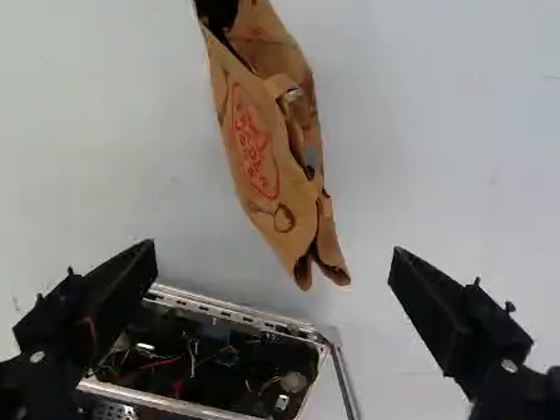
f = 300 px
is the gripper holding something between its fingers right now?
No, nothing's between them
Give me the depth of the pale floor at pixel (486, 126).
63.7cm
Can you tell how far the spot at pixel (487, 206) is from the camera?
69.6cm
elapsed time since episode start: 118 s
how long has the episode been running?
118 s
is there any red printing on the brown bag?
Yes, there is
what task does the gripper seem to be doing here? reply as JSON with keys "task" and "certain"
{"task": "probably approaching a brown bag to grasp it", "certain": false}
Judging by depth only, is the spot at pixel (272, 364) nearer to the viewer than the brown paper grocery bag at pixel (258, 136)? Yes or no?
no
Tell me the depth offset from the spot at pixel (246, 90) to the spot at pixel (247, 225).
35.0cm
